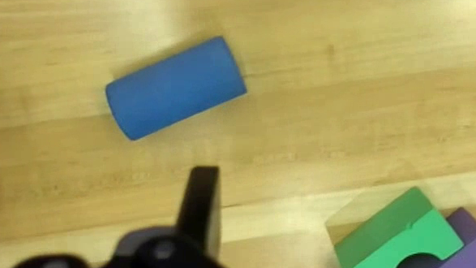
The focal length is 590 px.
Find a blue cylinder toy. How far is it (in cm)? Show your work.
Position in the image: (176, 88)
Endpoints: (112, 115), (236, 62)
Size in the image = √((236 − 112)² + (115 − 62)²) = 135 px
True size ≈ 7.8 cm
Distance from the camera = focal length × true size / size in the image = 590 × 7.8 / 135 = 34.1 cm
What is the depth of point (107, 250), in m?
0.409
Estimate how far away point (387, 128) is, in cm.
40.5
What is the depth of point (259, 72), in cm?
38.3
